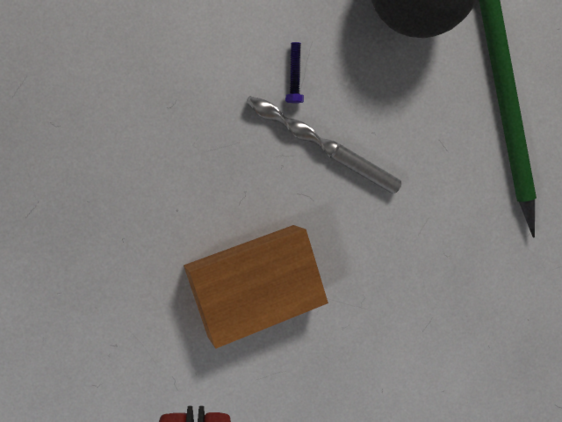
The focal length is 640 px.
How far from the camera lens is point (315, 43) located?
0.799 ft

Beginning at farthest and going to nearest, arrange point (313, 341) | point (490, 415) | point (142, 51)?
point (490, 415) > point (313, 341) > point (142, 51)

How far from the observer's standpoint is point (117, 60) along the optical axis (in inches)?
8.76

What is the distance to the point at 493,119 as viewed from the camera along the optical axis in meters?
0.27

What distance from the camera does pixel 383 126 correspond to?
255 millimetres

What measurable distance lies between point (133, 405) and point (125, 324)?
3.1 centimetres

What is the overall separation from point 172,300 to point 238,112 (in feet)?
0.24

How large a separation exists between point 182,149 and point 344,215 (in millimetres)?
69

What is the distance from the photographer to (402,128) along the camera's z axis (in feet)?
0.84

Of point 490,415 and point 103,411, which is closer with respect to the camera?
point 103,411

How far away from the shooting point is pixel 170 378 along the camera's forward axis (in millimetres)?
238

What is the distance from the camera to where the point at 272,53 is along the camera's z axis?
239mm

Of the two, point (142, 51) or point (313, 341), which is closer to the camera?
point (142, 51)

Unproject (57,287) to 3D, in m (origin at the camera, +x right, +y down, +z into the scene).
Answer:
(-0.078, 0.027, 0.223)

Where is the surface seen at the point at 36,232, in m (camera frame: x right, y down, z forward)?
(-0.084, 0.007, 0.219)

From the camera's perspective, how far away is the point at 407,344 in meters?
0.27

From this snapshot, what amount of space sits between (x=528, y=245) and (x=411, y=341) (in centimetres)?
6.7
